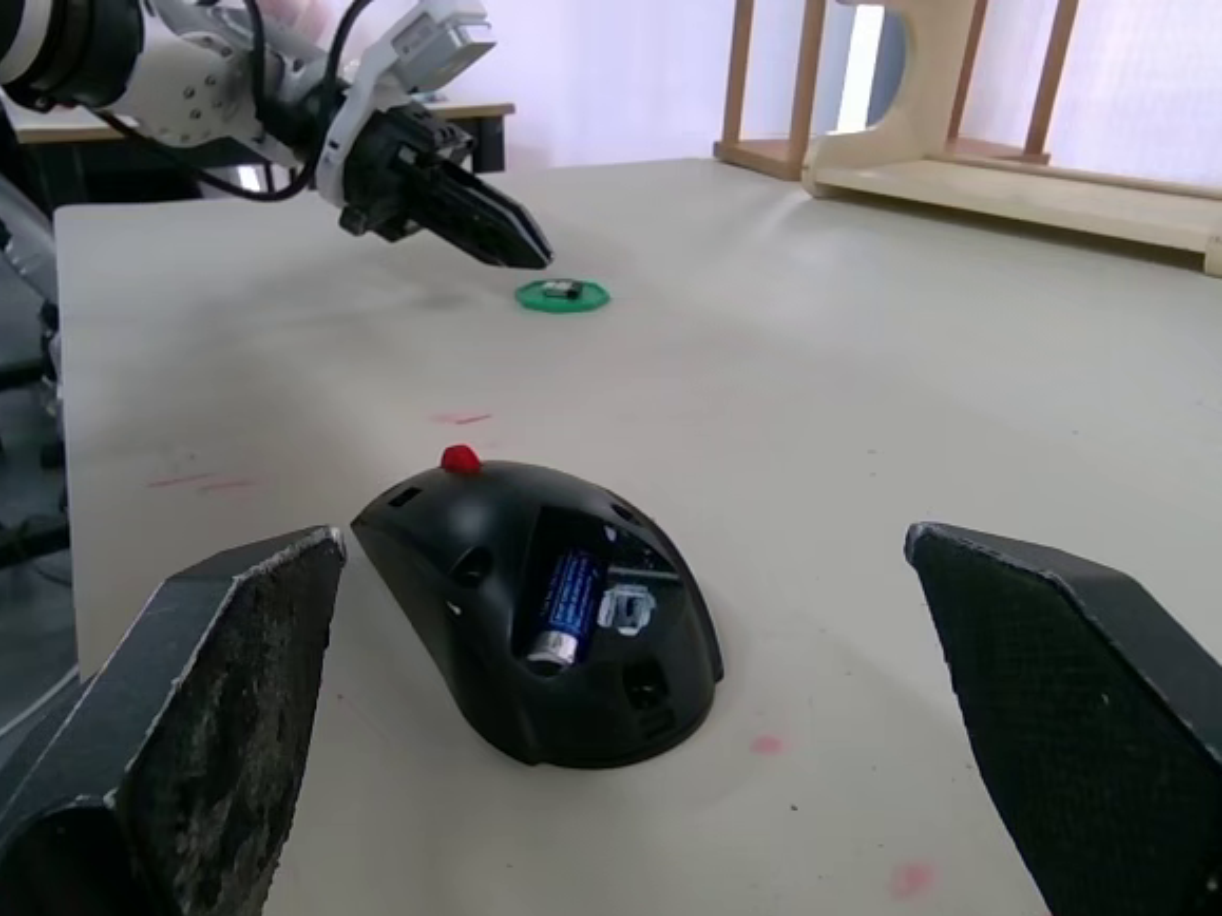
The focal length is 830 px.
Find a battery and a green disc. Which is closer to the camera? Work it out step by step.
Battery: at (577, 579), depth ≈ 18.1 cm
Green disc: at (562, 294), depth ≈ 41.9 cm
Comparison: 18.1 < 41.9
Closer to the camera: battery
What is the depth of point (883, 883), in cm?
14.1
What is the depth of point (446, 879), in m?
0.142
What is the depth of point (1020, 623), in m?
0.080
